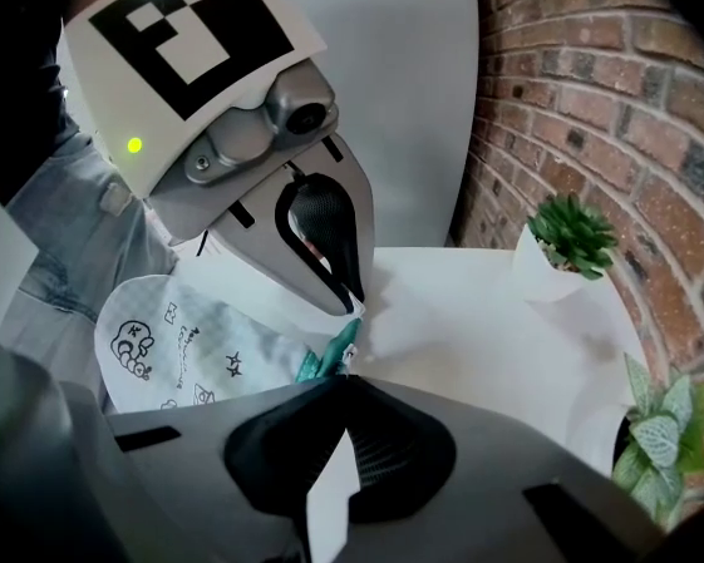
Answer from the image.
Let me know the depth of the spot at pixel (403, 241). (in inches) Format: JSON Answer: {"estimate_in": 25.3}
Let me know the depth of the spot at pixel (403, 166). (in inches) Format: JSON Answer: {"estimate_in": 17.5}
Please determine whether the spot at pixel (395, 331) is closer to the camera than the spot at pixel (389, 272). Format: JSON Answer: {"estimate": true}
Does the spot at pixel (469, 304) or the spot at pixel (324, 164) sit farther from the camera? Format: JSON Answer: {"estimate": "spot at pixel (469, 304)"}
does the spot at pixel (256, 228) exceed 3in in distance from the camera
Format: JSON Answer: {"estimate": true}
